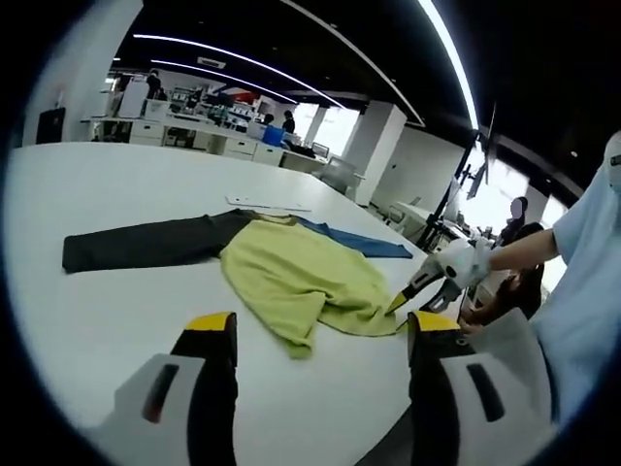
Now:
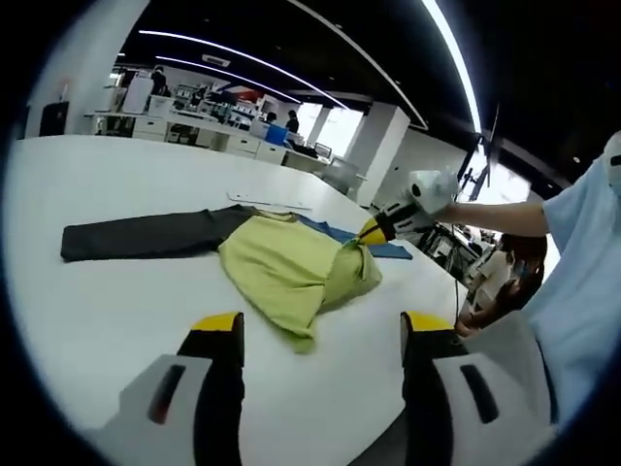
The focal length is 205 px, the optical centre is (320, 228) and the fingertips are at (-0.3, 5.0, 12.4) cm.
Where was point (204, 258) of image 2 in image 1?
[205, 265]
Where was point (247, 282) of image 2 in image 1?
[248, 289]
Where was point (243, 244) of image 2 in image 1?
[243, 249]
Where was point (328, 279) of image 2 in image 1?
[329, 282]
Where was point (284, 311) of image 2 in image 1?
[284, 318]
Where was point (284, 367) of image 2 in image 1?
[282, 373]
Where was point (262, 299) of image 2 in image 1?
[262, 306]
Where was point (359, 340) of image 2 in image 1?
[360, 344]
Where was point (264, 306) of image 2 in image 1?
[264, 313]
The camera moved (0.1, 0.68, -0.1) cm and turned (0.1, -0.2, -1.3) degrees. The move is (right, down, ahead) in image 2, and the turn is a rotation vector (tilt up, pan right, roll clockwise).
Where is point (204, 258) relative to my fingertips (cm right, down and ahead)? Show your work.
Same point in image 1: (205, 265)
Lens distortion: too large to triangulate
Estimated depth: about 27.9 cm
Right of the camera: about -18.0 cm
Down from the camera: about 4.7 cm
Offset = (right, down, depth) - fingertips = (-18.0, 4.7, 27.9) - (-0.3, 5.0, 12.4) = (-17.7, -0.3, 15.5) cm
Between the fingers? no
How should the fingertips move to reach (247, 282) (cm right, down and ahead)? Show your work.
Same point in image 1: (248, 289)
Lens distortion: small
With the camera's turn undone = (248, 289) rotated by (-0.1, 0.2, 1.3) degrees = (247, 288)
Parallax in y = 288 - 282 = 6 px, too small to triangulate
Estimated depth: about 27.6 cm
Right of the camera: about -10.4 cm
Down from the camera: about 7.8 cm
Offset = (right, down, depth) - fingertips = (-10.4, 7.8, 27.6) - (-0.3, 5.0, 12.4) = (-10.1, 2.8, 15.2) cm
Between the fingers? no
